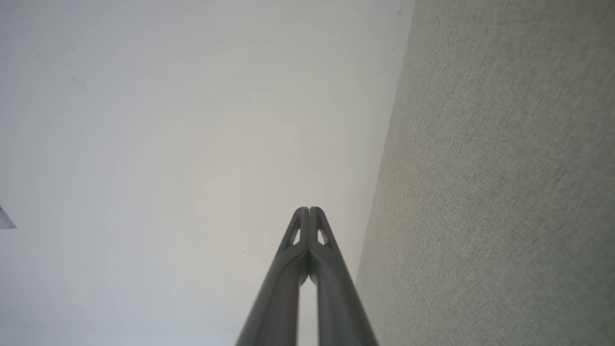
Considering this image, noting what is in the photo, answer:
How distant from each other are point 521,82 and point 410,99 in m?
0.148

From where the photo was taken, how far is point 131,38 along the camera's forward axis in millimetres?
480

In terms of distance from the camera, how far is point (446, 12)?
207 millimetres

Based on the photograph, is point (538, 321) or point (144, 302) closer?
point (538, 321)

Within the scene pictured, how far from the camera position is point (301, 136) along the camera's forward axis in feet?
1.958

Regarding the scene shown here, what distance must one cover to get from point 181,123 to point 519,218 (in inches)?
24.67

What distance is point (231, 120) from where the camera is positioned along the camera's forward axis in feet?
1.875

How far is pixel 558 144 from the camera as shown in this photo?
113 millimetres

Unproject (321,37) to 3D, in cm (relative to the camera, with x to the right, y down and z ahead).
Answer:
(3.1, -27.7, 48.7)

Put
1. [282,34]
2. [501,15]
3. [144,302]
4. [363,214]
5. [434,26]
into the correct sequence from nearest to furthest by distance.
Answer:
[501,15] → [434,26] → [282,34] → [363,214] → [144,302]

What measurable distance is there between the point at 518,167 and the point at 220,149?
0.585 m

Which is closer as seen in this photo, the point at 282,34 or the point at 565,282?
the point at 565,282

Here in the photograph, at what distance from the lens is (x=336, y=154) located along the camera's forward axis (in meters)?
0.623

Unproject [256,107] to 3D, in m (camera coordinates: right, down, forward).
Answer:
(-0.116, -0.152, 0.559)

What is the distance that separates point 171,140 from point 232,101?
0.192 metres

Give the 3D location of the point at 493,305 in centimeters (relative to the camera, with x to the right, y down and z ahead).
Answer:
(12.1, 8.7, 14.9)

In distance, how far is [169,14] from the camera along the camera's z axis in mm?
462

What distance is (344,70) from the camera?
51.9 centimetres

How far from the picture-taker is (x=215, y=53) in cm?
50.0

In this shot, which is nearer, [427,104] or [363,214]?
[427,104]

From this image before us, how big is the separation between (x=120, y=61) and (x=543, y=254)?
2.324 ft

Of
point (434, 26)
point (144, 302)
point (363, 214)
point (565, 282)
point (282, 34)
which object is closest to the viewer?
point (565, 282)

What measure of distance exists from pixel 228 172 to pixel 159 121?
204 mm
